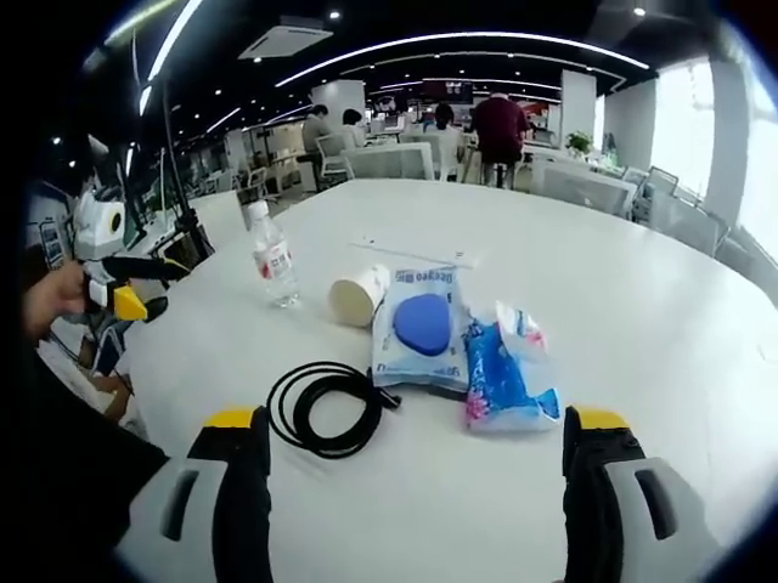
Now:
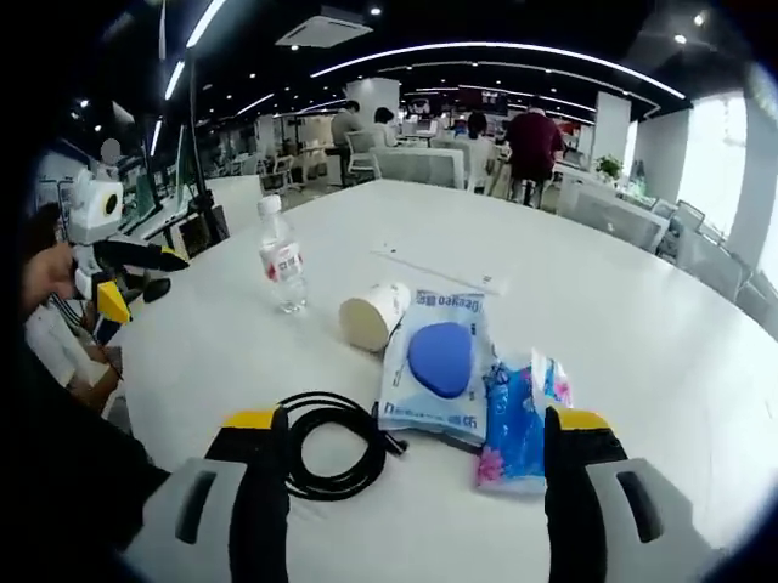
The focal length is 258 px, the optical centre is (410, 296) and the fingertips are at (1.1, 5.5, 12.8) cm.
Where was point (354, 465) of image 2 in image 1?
[355, 424]
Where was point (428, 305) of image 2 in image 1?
[407, 282]
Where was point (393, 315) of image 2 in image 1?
[376, 292]
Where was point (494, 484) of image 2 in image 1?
[481, 422]
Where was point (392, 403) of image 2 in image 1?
[383, 364]
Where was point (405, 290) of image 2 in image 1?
[385, 271]
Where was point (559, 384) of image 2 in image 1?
[532, 334]
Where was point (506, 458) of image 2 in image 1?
[488, 397]
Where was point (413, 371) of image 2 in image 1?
[400, 337]
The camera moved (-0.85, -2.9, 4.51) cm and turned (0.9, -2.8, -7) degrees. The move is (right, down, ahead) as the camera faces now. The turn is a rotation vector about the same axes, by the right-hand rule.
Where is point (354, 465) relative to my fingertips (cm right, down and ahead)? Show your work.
In image 1: (355, 424)
Lens distortion: too large to triangulate
Depth ≈ 19.5 cm
Right of the camera ≈ -5.2 cm
Down from the camera ≈ 15.6 cm
Offset = (right, down, depth) - fingertips = (-5.2, 15.6, 19.5) - (1.1, 5.5, 12.8) = (-6.3, 10.1, 6.7) cm
Would closing now pinch that exact spot? no
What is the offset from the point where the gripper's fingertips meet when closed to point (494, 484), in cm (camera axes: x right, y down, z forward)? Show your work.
In image 1: (481, 422)
Lens distortion: too large to triangulate
Depth ≈ 17.0 cm
Right of the camera ≈ 7.2 cm
Down from the camera ≈ 16.3 cm
Offset = (right, down, depth) - fingertips = (7.2, 16.3, 17.0) - (1.1, 5.5, 12.8) = (6.1, 10.8, 4.2) cm
Would closing now pinch that exact spot? no
